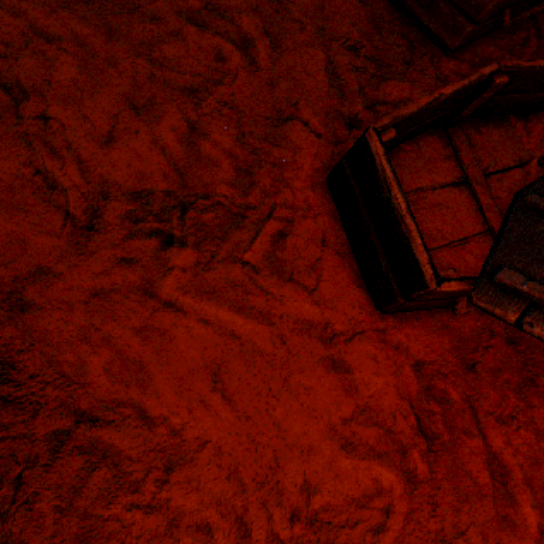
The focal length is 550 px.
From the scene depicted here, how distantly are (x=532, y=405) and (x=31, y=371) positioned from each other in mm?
1488

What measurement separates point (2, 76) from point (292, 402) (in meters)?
1.21

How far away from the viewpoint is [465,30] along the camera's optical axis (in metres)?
1.90

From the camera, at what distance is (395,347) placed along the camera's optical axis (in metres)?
1.69

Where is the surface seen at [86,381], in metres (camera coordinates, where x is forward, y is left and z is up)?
(1.46, 0.44, -0.26)

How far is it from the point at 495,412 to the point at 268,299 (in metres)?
0.82

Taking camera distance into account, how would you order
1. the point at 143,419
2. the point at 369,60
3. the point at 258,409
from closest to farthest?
the point at 143,419, the point at 258,409, the point at 369,60

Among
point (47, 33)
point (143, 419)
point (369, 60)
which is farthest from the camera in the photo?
point (369, 60)

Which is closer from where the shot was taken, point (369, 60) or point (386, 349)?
point (386, 349)

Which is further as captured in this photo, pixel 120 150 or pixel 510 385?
pixel 510 385

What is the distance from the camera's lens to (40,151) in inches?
60.9

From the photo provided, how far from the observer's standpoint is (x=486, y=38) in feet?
7.09

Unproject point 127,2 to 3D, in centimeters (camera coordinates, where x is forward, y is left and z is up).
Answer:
(177, 45, 87)

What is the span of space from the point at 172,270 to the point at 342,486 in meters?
0.74

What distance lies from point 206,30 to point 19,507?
1426 millimetres

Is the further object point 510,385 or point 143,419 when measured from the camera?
point 510,385

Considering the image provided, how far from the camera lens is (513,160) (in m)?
2.00

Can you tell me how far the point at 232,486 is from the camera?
4.88 feet

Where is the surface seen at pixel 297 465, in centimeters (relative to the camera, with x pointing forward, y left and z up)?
(154, -8, -51)

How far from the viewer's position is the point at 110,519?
4.56ft

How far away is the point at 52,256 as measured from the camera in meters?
1.51

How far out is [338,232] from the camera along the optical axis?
1.75 metres

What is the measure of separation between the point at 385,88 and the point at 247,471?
135cm
